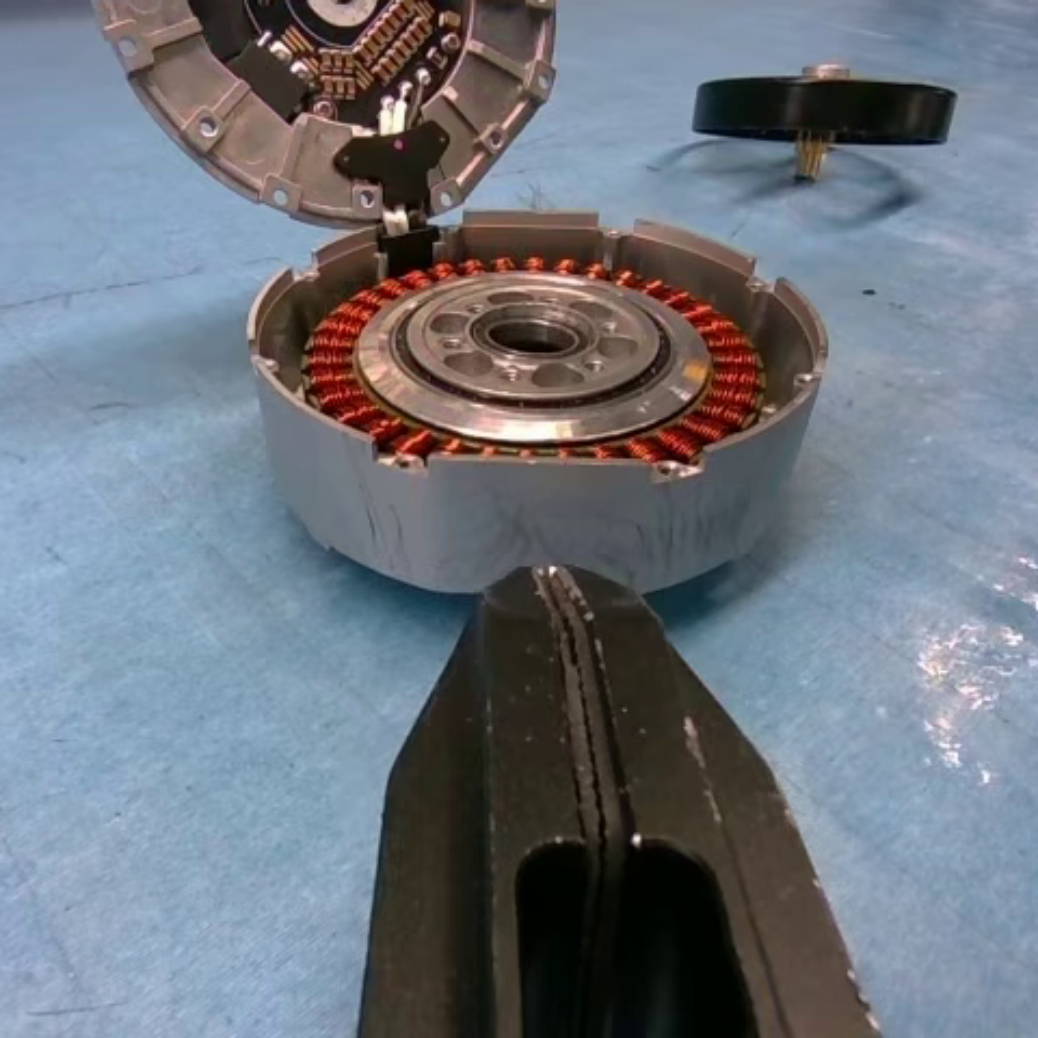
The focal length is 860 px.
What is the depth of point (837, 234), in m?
0.260
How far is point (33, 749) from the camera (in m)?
0.114
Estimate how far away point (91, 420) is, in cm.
17.2
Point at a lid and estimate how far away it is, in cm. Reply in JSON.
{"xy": [260, 85], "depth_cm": 16.1}
